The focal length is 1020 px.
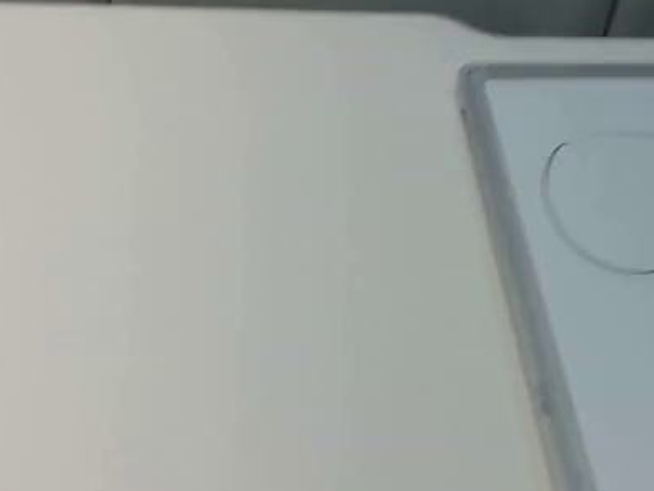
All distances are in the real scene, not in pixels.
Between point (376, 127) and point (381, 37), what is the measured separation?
0.107 metres

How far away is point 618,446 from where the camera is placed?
1.581 feet

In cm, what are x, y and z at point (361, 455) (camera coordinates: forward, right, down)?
(47.7, 1.6, 9.9)

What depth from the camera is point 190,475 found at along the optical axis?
0.465 metres

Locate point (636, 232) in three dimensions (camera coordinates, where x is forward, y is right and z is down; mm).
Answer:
(593, 182, -8)

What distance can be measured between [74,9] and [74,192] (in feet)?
0.656

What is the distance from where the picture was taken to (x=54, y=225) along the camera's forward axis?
1.918 ft

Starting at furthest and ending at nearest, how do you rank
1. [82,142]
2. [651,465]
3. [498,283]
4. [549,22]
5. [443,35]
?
[549,22]
[443,35]
[82,142]
[498,283]
[651,465]

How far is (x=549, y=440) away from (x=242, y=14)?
0.413 meters

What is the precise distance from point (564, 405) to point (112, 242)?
0.262m

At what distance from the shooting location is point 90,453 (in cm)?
47.2

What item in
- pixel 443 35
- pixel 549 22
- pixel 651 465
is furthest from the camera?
pixel 549 22

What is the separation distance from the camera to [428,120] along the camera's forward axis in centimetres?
67.5

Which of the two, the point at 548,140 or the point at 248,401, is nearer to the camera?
the point at 248,401

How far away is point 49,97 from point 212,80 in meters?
0.103

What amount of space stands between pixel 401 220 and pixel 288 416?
160mm

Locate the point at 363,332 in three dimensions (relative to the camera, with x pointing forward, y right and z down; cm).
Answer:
(53.5, 1.9, 4.5)

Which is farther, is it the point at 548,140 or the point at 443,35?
the point at 443,35

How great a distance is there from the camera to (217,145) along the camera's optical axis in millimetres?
645

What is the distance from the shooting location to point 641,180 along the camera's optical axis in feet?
2.062

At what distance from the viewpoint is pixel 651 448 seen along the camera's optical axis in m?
0.481

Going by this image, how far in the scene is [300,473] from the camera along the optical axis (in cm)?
46.9
